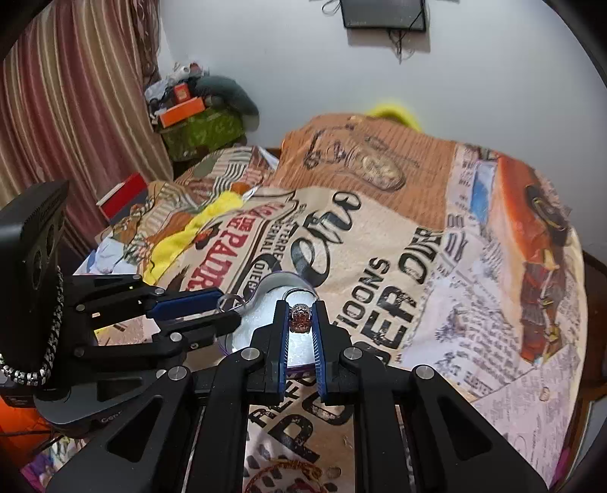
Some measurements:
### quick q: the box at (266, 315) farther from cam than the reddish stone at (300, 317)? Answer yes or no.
yes

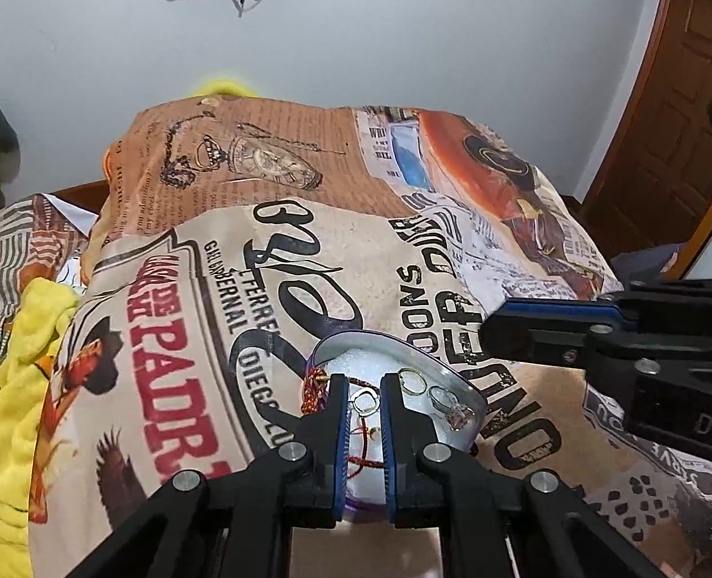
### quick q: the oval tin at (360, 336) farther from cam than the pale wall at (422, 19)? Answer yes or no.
no

